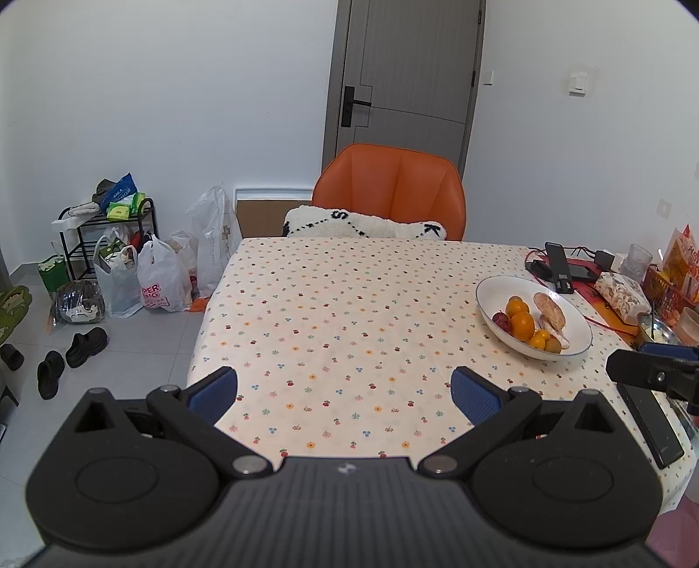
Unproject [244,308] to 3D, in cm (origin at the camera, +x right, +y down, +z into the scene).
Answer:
(-14.2, 2.2, 44.2)

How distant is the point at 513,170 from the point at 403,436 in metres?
1.565

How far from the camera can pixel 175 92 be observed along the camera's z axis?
4.391ft

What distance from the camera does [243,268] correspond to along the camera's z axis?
1.749ft

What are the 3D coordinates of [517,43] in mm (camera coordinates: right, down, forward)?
(895, -1301, 1139)

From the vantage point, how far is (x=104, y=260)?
135.0 cm

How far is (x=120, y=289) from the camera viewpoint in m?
1.385

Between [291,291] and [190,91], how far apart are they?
1.579m

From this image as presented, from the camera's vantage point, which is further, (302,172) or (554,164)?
(302,172)

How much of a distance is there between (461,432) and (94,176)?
2.184 m

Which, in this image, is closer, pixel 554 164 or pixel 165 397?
pixel 165 397

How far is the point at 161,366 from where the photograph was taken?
124.1 centimetres

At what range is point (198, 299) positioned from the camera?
63.89 inches

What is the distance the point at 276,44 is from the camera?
132.0cm

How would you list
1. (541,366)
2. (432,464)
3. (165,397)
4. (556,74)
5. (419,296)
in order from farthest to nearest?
1. (556,74)
2. (419,296)
3. (541,366)
4. (165,397)
5. (432,464)

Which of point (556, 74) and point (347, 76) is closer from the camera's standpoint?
point (556, 74)

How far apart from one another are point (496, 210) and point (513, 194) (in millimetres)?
173

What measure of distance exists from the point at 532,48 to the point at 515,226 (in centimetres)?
95.7

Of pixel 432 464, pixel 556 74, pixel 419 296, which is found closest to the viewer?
pixel 432 464

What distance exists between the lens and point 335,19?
1.282 m

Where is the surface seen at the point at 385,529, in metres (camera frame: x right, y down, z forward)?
(0.006, 0.039, 0.043)

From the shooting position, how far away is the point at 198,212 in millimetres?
1498

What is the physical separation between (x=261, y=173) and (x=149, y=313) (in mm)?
992
